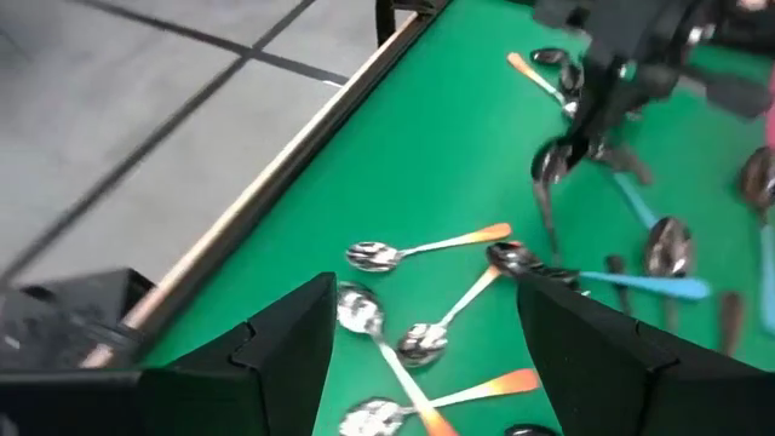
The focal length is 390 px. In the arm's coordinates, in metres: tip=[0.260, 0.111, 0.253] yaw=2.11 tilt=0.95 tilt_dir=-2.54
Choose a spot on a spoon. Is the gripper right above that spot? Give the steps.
Spoon: at (372, 256)
Spot straight below the gripper: (430, 417)
Error right in the picture: about -0.049 m
Error up in the picture: about 0.142 m
Picture right, in the arm's axes = (cos(yaw), sin(yaw)) = (cos(2.11), sin(2.11)) = (-0.513, 0.858)
Picture up, in the arm's axes = (-sin(yaw), cos(yaw)) = (-0.858, -0.513)
Move = error right * picture right + error up * picture up = -0.049 * (-0.513, 0.858) + 0.142 * (-0.858, -0.513) = (-0.097, -0.115) m
New position = tip + move = (0.260, 0.111) + (-0.097, -0.115) = (0.163, -0.004) m
Distance to move = sqrt((-0.097)^2 + (-0.115)^2) = 0.150 m
Lined up (within 0.02 m)? 0.150 >= 0.02, so no
